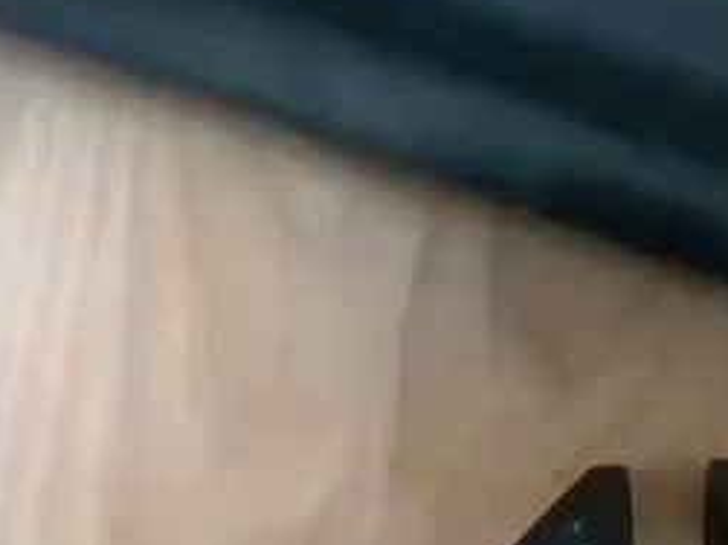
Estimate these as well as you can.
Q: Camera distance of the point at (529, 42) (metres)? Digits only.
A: 0.104
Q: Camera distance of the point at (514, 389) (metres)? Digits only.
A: 0.108
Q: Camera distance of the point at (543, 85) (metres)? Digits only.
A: 0.103
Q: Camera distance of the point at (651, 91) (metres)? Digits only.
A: 0.102
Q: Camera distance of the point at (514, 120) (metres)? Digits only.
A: 0.102
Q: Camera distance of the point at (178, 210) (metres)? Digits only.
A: 0.115
